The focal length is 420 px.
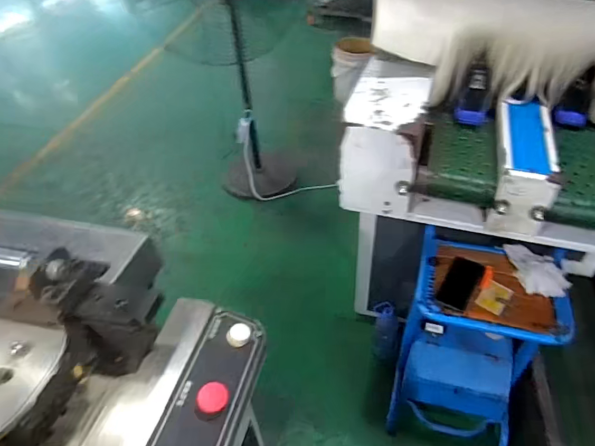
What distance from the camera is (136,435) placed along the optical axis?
0.574 m

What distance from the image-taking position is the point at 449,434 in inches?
50.31

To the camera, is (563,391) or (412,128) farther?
(563,391)

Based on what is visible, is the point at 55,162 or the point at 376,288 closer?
the point at 376,288

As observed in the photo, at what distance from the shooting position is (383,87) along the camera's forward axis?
84.4 cm

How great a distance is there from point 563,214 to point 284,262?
1343 mm

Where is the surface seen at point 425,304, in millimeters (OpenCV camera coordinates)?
(305, 194, 956)

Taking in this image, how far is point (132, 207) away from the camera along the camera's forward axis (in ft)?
7.173

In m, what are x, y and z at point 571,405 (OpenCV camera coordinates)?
(0.855, 0.574, 1.182)

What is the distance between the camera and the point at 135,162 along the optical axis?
2.456 meters

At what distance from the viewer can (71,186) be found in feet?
7.568

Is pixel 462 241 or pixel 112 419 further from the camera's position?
pixel 462 241

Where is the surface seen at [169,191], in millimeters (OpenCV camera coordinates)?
(-642, -162, 2296)

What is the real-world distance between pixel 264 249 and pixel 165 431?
1.404 m

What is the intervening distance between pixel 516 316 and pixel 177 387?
2.468 feet

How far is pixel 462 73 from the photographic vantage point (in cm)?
88.9

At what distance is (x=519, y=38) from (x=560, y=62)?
0.344ft

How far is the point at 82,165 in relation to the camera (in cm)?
242.7

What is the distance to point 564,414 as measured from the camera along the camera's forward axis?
118.3 centimetres

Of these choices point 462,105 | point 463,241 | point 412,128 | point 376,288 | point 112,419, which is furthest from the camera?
point 376,288

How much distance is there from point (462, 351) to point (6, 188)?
7.272ft

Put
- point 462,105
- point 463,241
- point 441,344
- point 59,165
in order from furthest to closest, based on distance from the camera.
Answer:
point 59,165 > point 441,344 > point 463,241 > point 462,105

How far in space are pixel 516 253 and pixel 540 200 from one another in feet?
1.258
